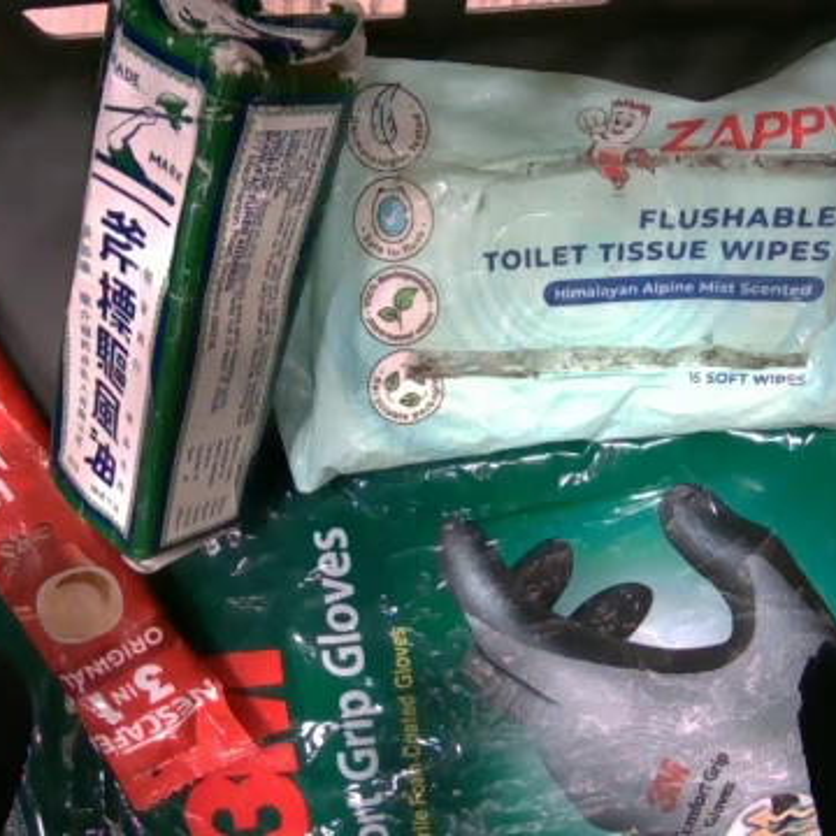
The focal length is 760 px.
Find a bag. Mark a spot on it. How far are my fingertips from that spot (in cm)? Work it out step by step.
Where the fingertips would meet: at (410, 687), depth ≈ 9.5 cm
Bag: at (609, 247), depth ≈ 14.0 cm
Forward = object depth − fingertip depth = 14.0 − 9.5 = 4.5 cm
Right of the fingertips ≈ 3.7 cm
Down from the fingertips ≈ -6.6 cm
Total distance = √(forward² + right² + down²) = √(4.5² + 3.7² + (-6.6)²) = 8.8 cm
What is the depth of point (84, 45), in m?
0.142
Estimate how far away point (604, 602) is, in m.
0.176
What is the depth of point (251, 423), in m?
0.139
